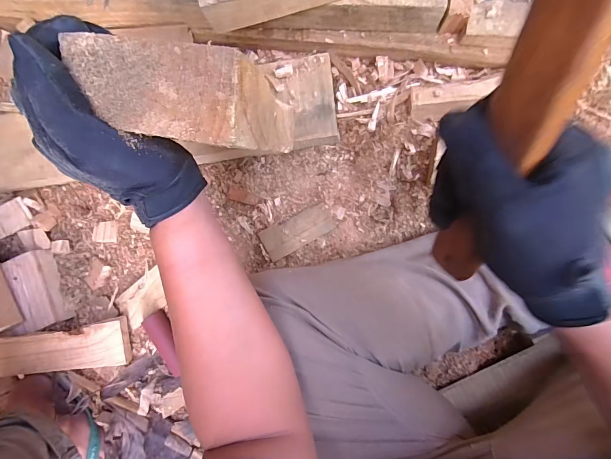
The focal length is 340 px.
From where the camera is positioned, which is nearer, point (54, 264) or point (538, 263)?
point (538, 263)

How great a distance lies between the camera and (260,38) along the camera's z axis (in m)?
0.497

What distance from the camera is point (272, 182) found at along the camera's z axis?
53.8 centimetres

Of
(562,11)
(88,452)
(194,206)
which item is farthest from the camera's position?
(88,452)

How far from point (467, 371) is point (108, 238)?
59.8 cm

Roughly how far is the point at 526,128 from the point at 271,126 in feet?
0.695

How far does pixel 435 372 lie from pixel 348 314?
23.0 centimetres

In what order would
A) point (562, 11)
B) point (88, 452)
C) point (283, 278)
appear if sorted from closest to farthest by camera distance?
point (562, 11)
point (283, 278)
point (88, 452)

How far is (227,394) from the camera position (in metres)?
0.279

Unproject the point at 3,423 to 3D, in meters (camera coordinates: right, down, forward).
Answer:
(-0.407, 0.261, 0.443)

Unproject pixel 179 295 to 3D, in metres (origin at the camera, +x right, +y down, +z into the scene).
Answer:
(-0.105, 0.055, 0.278)

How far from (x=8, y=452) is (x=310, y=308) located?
15.83 inches

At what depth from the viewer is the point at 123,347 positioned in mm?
531

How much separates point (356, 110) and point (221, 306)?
0.349 m

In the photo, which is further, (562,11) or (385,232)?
(385,232)

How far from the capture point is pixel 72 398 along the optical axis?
55.3cm

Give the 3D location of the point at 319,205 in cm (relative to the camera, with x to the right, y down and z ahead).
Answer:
(2.1, -3.5, 50.3)

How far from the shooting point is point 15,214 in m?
0.566

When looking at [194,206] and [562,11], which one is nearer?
[562,11]

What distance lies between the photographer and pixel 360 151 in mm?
504

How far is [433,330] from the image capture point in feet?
1.307

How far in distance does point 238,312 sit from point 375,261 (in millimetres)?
209

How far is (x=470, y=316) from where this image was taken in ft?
1.365
